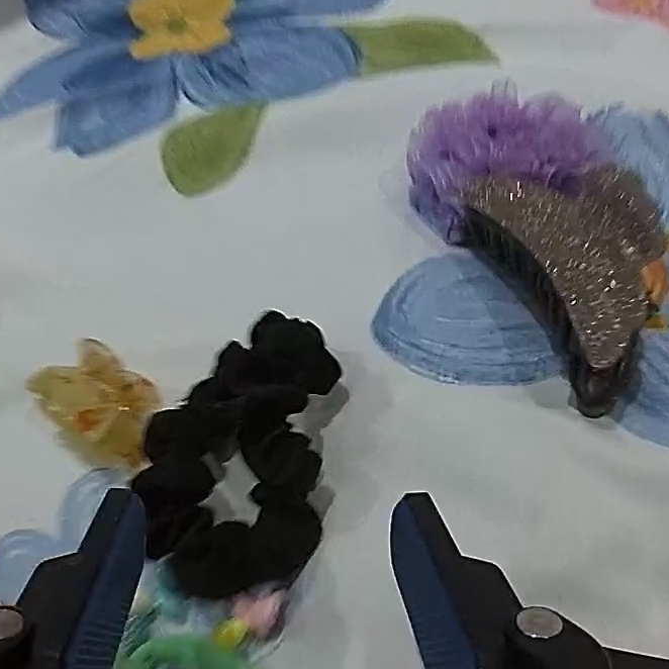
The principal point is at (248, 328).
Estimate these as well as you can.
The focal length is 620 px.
Find the black scrunchie in the camera frame (x right, y down, z forward) and report its coordinates in mm.
(-6, 30, 176)
What is the position of the glittery clip expressed in the camera frame? Axes: x right, y down, z forward. Answer in mm.
(91, -23, 172)
